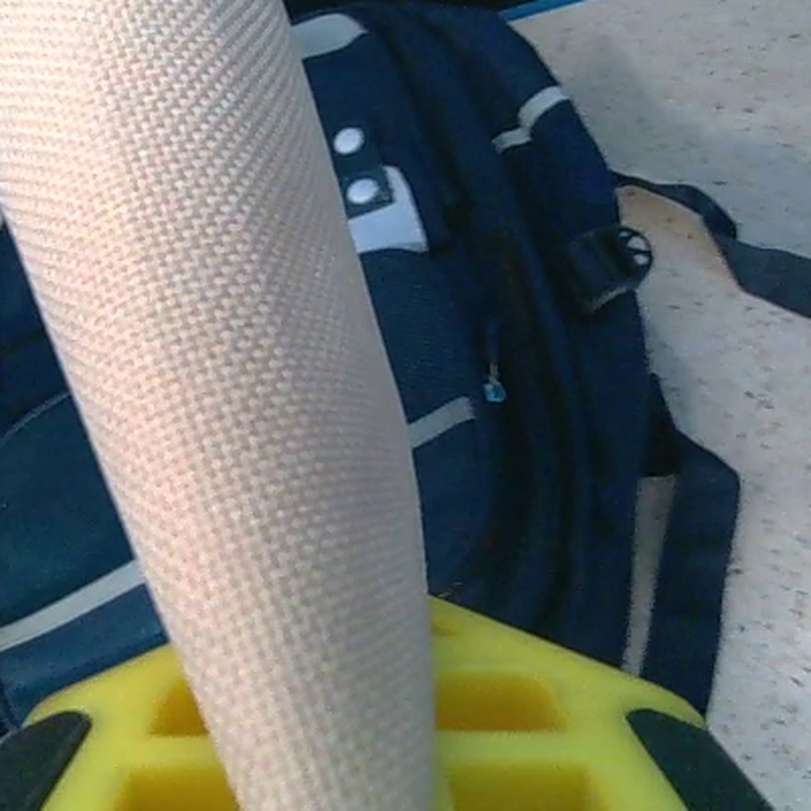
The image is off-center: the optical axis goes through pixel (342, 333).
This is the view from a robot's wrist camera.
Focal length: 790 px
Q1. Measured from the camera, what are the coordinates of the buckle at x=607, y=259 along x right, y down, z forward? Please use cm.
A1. (10.7, -3.0, 32.0)

